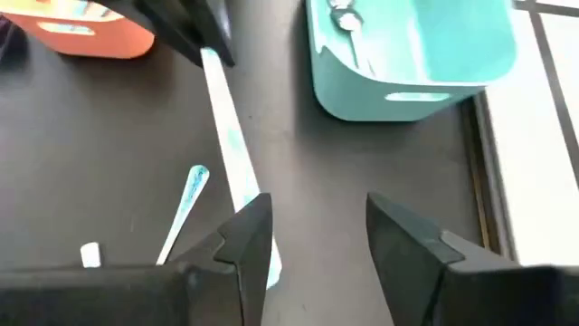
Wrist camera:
How far forward of the tool tip is the teal spoon at column 185, row 204, along the tool axis?
1) 5.3 cm
2) 9.7 cm
3) 18.0 cm
3) 18.0 cm

If the gripper were to line up with the teal spoon at column 185, row 204, would it shift left or right?
1) right
2) left
2) left

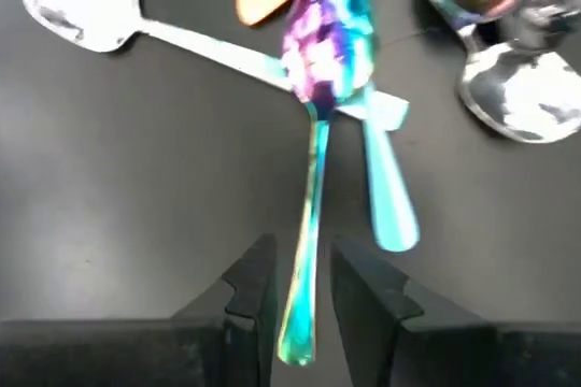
How far forward of the tool tip is the teal-handled spoon at column 386, row 204, along the tool axis?
1) 0.9 cm
2) 5.5 cm
3) 3.0 cm
4) 1.7 cm
2) 5.5 cm

If the gripper were to line up with the teal-handled spoon at column 386, row 204, would it shift left or right?
1) right
2) left
1) right

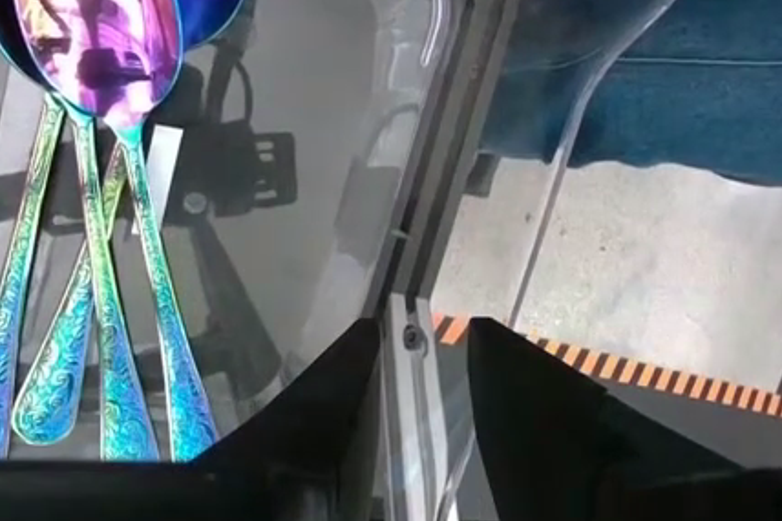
How far forward of the tool tip is the iridescent purple spoons at column 103, row 41, along the tool axis?
1) 8.5 cm
2) 5.8 cm
1) 8.5 cm

If the gripper were to line up with the iridescent purple spoons at column 103, row 41, would it shift left or right?
1) left
2) right
1) left

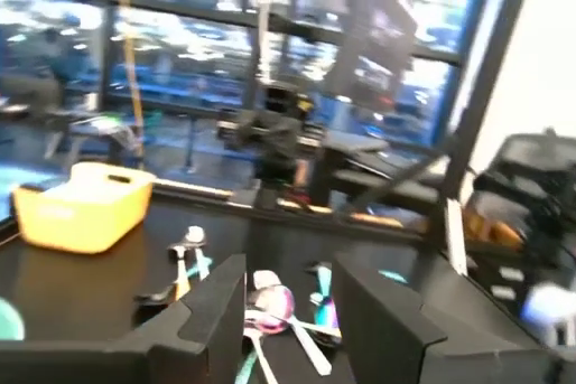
How far forward of the tool tip is the spoons at column 273, row 302, along the tool axis?
1) 8.4 cm
2) 14.6 cm
3) 25.5 cm
4) 4.8 cm
3) 25.5 cm

